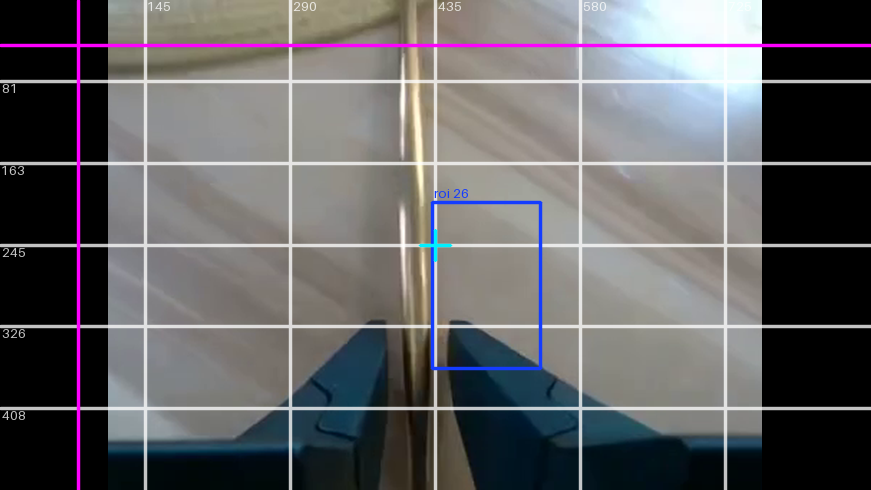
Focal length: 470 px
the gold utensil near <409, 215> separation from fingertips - 0.035 metres
